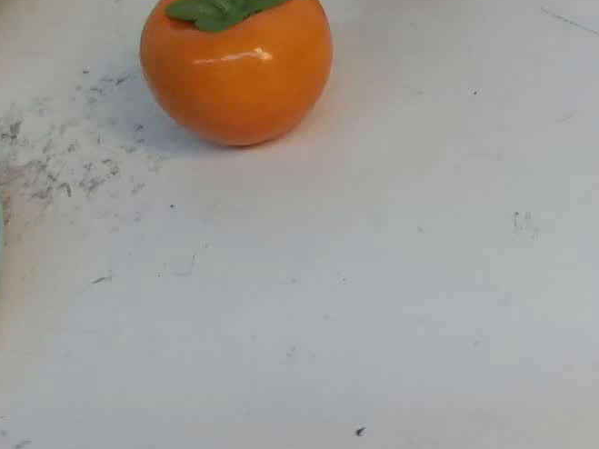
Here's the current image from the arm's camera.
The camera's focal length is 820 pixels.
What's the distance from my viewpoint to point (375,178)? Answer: 349 millimeters.
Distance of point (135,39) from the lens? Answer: 473 millimeters.
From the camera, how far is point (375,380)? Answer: 274 millimeters.
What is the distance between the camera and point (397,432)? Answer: 257 millimeters.
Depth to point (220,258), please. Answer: 332 millimeters.
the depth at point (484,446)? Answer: 247 millimeters.
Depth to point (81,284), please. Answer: 335 millimeters.
